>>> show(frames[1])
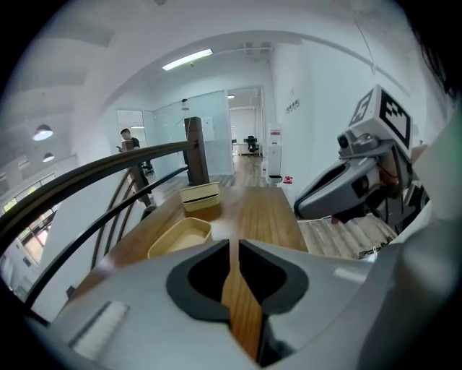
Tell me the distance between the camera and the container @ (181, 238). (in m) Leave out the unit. 0.29
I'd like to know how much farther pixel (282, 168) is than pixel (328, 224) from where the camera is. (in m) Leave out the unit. 0.99
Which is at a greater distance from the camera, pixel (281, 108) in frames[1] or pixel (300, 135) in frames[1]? pixel (281, 108) in frames[1]
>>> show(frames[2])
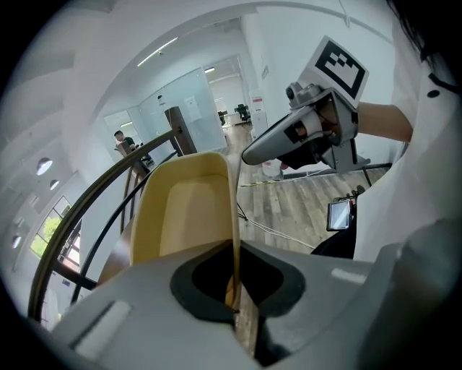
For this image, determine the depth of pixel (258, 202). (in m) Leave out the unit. 1.31
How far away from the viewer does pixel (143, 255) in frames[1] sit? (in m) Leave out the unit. 0.23
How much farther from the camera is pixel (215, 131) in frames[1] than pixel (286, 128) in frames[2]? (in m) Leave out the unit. 2.56
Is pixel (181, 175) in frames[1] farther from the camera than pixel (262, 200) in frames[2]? Yes
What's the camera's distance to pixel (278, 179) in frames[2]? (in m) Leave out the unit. 1.51
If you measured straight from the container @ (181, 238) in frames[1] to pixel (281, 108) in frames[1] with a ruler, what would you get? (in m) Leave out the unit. 2.43
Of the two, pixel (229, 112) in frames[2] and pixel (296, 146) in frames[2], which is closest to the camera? pixel (296, 146) in frames[2]
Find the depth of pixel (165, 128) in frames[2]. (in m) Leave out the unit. 2.84
